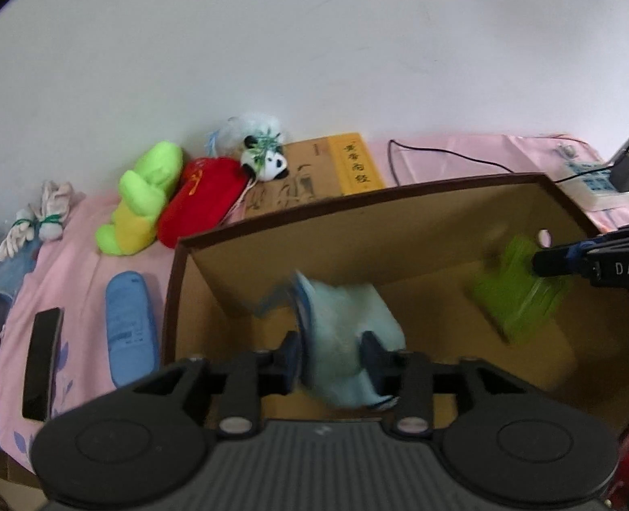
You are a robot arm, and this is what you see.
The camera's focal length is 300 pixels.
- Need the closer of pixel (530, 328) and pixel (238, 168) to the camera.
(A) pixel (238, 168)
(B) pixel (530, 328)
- B
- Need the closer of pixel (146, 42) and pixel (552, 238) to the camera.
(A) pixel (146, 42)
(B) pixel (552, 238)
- B
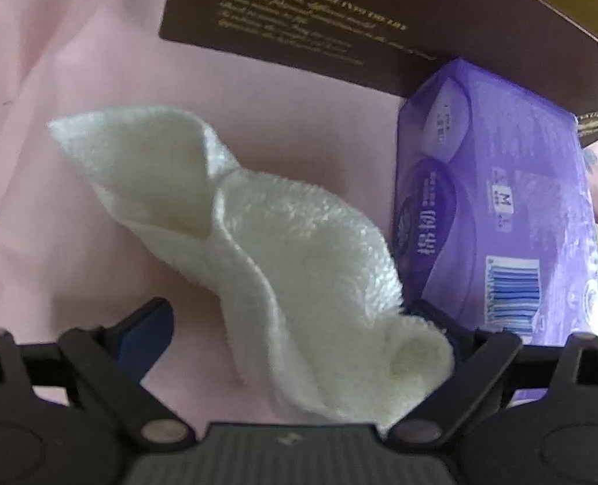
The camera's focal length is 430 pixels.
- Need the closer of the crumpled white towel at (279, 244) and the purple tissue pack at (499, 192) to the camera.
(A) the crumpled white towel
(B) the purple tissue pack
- A
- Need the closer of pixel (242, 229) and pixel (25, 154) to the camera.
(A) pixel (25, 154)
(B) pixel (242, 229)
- B
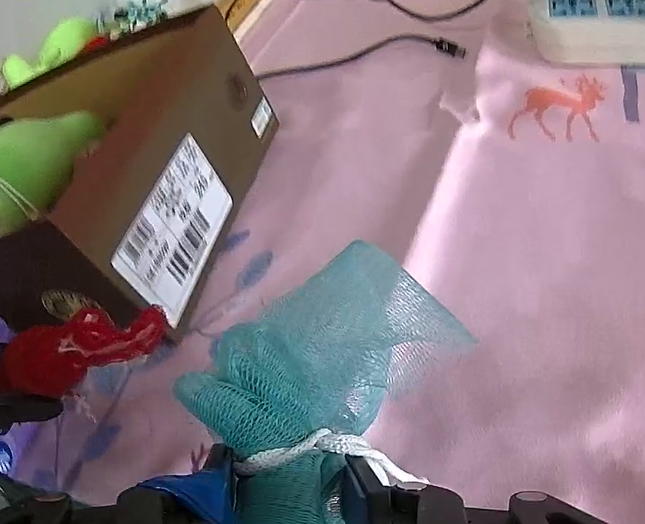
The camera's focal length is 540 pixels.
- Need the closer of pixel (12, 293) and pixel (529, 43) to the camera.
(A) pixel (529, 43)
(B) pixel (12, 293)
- B
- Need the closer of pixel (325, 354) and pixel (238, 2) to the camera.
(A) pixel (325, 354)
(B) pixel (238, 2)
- A
